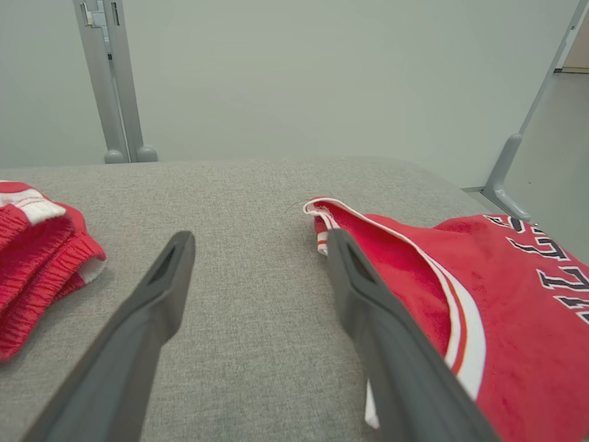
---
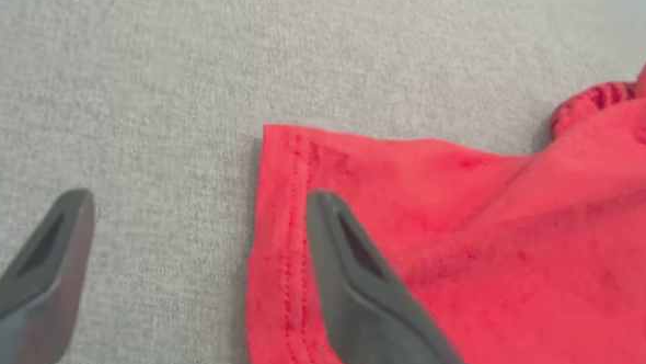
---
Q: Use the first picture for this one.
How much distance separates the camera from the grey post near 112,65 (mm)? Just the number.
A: 528
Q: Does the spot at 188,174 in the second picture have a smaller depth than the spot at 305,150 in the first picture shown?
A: Yes.
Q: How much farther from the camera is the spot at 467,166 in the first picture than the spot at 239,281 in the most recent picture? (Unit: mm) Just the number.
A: 792
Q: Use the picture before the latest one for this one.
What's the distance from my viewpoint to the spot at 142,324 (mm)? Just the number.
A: 71
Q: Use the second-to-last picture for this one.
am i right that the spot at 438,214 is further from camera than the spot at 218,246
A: Yes.
